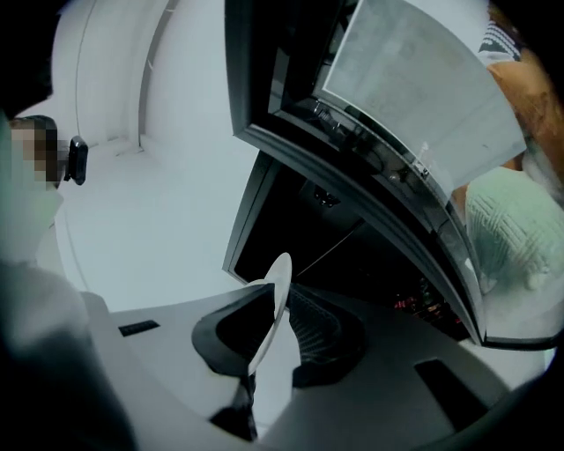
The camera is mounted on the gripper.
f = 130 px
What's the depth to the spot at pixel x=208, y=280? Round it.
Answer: about 54 centimeters
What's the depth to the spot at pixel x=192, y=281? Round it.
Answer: about 51 centimeters
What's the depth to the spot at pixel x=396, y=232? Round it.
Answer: about 6 centimeters
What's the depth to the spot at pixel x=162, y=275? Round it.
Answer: about 45 centimeters
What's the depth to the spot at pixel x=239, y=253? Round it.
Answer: about 25 centimeters
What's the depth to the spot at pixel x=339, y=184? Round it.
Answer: about 7 centimeters
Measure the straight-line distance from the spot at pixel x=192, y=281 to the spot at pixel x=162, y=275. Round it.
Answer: about 14 centimeters
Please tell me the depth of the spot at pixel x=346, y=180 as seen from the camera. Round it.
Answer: about 6 centimeters
